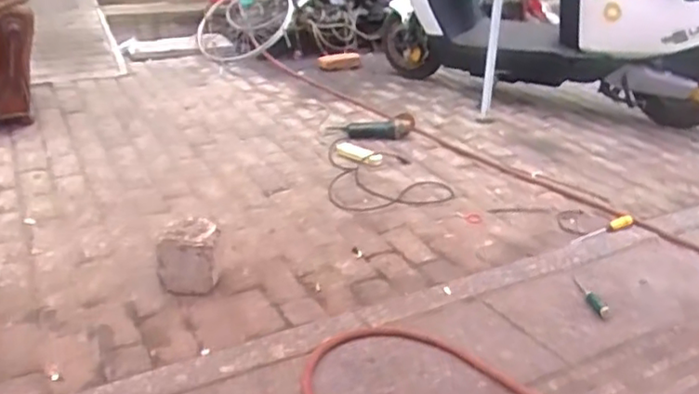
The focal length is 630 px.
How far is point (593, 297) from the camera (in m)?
1.569
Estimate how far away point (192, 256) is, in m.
1.504
